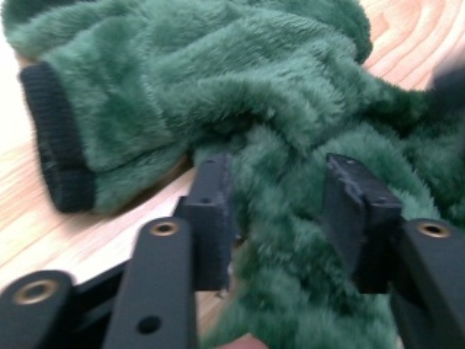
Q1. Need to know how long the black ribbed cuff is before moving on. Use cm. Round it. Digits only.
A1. 5

